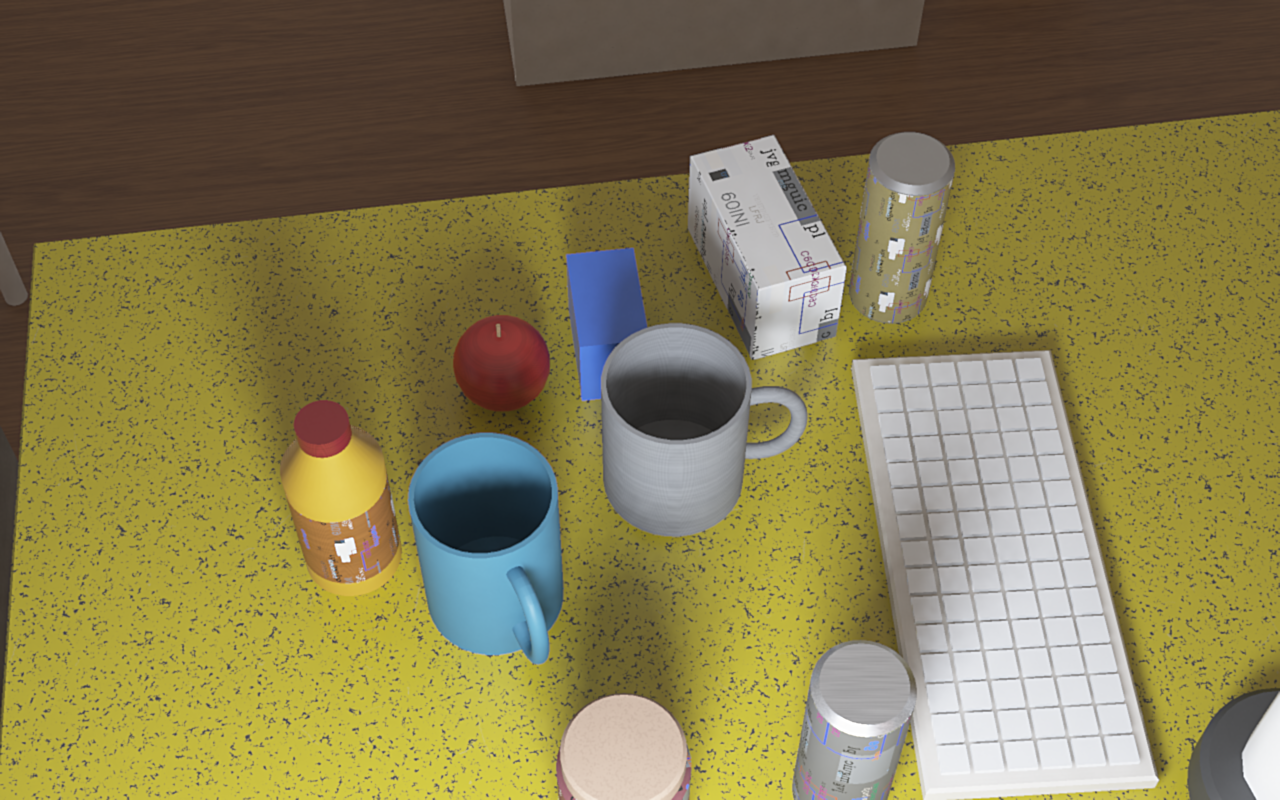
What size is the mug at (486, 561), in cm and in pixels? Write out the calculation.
True span: about 13.3 cm
Endpoints: (479, 433), (492, 654)
Span in the image = sqrt((492 - 479)^2 + (654 - 433)^2) = 221 px
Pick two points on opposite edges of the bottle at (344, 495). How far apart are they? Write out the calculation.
True span: about 5.7 cm
Endpoints: (290, 511), (388, 484)
Span in the image = sqrt((388 - 290)^2 + (511 - 484)^2) = 102 px
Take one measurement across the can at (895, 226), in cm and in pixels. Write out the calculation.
True span: about 5.1 cm
Endpoints: (859, 221), (940, 234)
Span in the image = sqrt((940 - 859)^2 + (234 - 221)^2) = 82 px
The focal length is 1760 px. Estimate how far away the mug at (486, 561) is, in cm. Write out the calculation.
Depth = focal length * true span / span in the image = 1760 * 13.3 / 221 = 105.9 cm
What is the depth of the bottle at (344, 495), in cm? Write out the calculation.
Depth = focal length * true span / span in the image = 1760 * 5.7 / 102 = 98.4 cm
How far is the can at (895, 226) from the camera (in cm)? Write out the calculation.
Depth = focal length * true span / span in the image = 1760 * 5.1 / 82 = 109.5 cm
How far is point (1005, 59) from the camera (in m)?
2.514
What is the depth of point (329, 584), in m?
1.049
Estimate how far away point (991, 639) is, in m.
1.022
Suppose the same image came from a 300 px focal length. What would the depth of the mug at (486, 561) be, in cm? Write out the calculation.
Depth = focal length * true span / span in the image = 300 * 13.3 / 221 = 18.1 cm
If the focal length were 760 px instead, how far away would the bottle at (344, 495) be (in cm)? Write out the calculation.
Depth = focal length * true span / span in the image = 760 * 5.7 / 102 = 42.5 cm
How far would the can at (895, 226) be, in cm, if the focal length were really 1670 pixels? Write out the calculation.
Depth = focal length * true span / span in the image = 1670 * 5.1 / 82 = 103.9 cm
